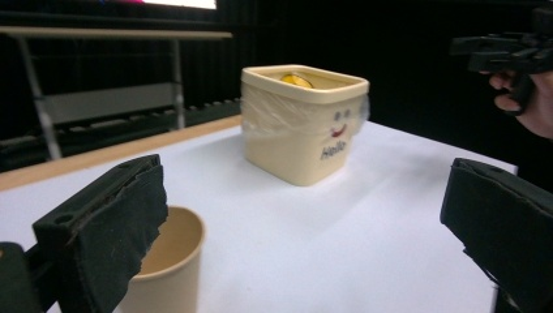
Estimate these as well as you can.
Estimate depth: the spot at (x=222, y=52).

283.1 cm.

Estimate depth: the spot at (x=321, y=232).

34.2 cm.

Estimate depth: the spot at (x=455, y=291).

28.1 cm.

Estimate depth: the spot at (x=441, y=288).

28.2 cm.

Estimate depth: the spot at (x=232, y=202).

37.9 cm.

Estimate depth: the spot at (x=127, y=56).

199.2 cm.

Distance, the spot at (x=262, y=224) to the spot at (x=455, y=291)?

21.3 cm.

